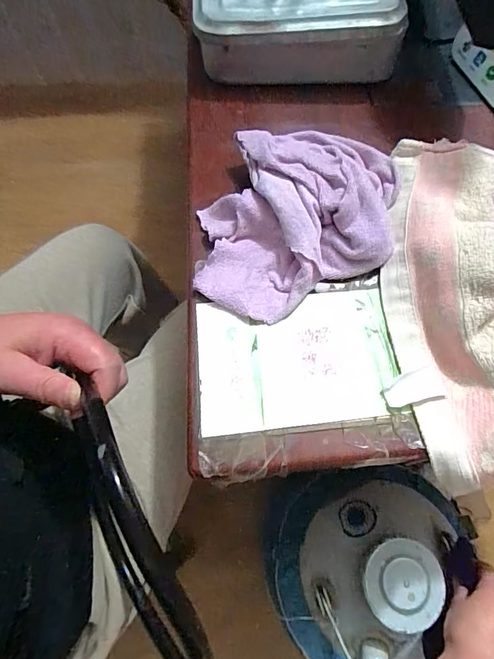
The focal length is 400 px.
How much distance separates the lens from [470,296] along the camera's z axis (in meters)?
0.266

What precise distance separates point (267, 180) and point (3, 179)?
4.028ft

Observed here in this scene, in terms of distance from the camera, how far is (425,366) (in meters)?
0.283

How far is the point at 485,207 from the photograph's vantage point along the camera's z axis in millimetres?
295

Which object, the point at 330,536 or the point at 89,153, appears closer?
the point at 330,536

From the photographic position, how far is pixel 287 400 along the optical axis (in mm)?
286

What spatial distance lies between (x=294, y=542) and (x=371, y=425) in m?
0.337

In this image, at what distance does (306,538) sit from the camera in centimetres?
52.4

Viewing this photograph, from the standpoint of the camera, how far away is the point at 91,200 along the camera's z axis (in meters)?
1.280

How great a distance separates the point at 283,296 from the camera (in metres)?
0.314

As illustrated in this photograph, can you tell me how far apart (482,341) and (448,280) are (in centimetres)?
4.9

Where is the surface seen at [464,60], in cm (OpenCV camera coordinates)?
(23.4, -28.4, 39.5)

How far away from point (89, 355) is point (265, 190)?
178mm

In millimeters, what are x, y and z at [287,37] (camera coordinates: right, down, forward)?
(41, -268, 360)

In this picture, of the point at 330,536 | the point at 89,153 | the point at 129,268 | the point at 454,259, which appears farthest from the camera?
the point at 89,153

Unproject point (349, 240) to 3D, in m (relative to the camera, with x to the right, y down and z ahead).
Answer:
(0.084, -0.070, 0.309)

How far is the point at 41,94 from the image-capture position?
1.260 meters

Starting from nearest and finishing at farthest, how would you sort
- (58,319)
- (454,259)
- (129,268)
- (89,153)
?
(454,259) → (58,319) → (129,268) → (89,153)

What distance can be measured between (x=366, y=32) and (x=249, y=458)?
384 millimetres

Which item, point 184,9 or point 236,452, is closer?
point 236,452

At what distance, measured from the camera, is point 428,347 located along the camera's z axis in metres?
0.293

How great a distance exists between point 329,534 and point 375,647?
0.121 m

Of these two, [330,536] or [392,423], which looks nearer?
[392,423]
